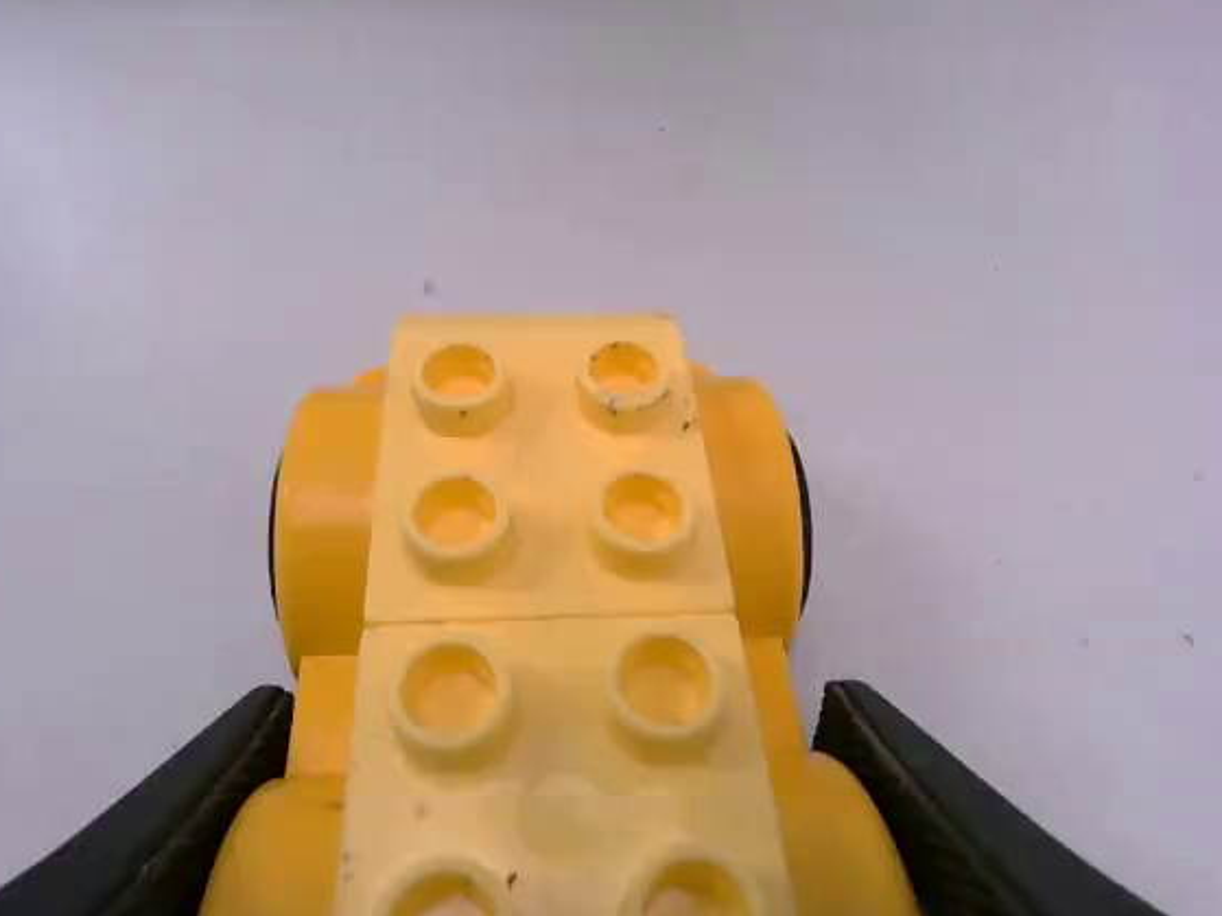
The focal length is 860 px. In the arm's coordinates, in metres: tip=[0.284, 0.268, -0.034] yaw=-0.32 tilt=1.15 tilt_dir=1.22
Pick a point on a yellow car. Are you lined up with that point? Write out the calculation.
Yellow car: at (569, 608)
Spot straight below the gripper: (572, 735)
Gap right in the picture ≈ -0.002 m
Gap up in the picture ≈ -0.001 m
Picture right, in the arm's axes = (cos(yaw), sin(yaw)) = (cos(-0.32), sin(-0.32)) = (0.949, -0.315)
Picture up, in the arm's axes = (-sin(yaw), cos(yaw)) = (0.315, 0.949)
Move = gap right × picture right + gap up × picture up = -0.002 × (0.949, -0.315) + (-0.001) × (0.315, 0.949) = (-0.002, 0.000) m
Target = tip + move = (0.284, 0.268) + (-0.002, 0.000) = (0.282, 0.268) m
Length of the move = √((-0.002)² + 0.000²) = 0.002 m
Lined up (within 0.02 m)? 0.002 < 0.02, so yes
